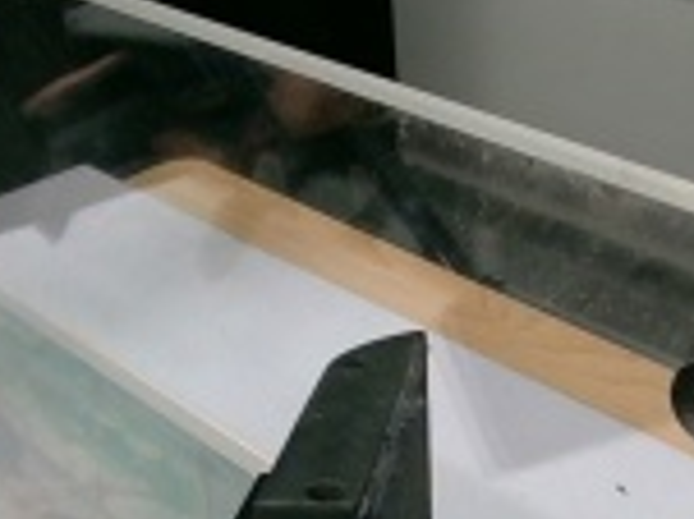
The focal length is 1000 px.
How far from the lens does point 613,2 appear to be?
1.45 metres

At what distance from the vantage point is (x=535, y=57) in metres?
1.59

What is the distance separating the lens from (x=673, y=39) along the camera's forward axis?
140.6 centimetres

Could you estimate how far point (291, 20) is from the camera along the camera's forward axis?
1.47m

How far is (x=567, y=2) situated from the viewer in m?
1.50

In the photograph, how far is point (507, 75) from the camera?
165.6 cm

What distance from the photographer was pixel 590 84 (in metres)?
1.54

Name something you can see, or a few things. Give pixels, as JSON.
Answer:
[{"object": "panel", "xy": [255, 190]}]
